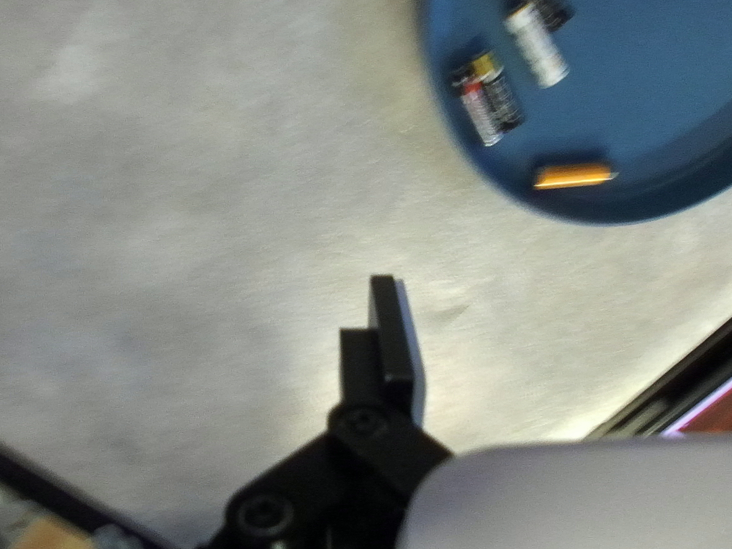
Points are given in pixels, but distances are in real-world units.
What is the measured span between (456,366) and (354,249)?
0.12 meters

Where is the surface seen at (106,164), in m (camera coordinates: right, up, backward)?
(-0.161, 0.069, -0.393)

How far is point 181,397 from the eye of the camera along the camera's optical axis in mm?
462

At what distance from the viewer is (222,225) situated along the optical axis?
0.42 m

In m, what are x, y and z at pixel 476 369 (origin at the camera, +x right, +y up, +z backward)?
(0.080, -0.069, -0.480)

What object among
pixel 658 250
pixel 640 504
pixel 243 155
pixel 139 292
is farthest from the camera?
pixel 658 250

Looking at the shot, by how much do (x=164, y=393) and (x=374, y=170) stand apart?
219 mm

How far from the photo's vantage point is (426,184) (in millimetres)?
422

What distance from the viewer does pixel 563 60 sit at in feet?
1.31

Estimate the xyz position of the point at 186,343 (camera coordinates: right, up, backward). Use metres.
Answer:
(-0.126, -0.048, -0.445)

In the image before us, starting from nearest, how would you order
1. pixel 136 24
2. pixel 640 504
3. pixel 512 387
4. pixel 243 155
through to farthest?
pixel 640 504 → pixel 136 24 → pixel 243 155 → pixel 512 387

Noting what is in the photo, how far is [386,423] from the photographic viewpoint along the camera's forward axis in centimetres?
10.5

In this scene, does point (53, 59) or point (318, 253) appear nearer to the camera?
point (53, 59)

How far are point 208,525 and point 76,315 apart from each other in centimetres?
20.2

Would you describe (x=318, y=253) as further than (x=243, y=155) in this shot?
Yes

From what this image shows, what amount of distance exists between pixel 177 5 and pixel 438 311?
0.26m

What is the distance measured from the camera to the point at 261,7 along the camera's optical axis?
1.215 ft

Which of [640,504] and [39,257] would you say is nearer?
[640,504]

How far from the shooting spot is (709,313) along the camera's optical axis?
0.48 metres

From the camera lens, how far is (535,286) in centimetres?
46.0

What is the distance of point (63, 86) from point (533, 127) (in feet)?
0.94

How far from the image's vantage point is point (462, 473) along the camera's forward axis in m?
0.08
